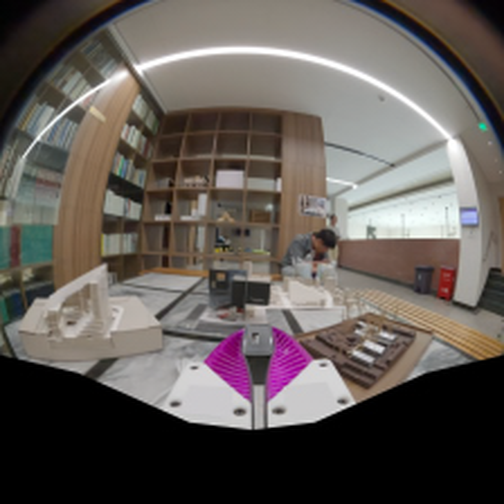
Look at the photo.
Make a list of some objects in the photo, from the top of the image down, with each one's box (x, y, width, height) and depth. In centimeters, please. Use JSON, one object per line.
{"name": "wooden bookshelf", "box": [101, 88, 63, 193], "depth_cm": 217.6}
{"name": "wooden bookshelf", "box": [142, 108, 184, 166], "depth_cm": 285.5}
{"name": "white box", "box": [216, 171, 27, 18], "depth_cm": 297.9}
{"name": "black box", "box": [232, 274, 38, 34], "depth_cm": 77.5}
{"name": "white architectural model", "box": [288, 279, 38, 27], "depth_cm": 116.8}
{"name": "brown architectural model", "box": [297, 313, 119, 76], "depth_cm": 48.4}

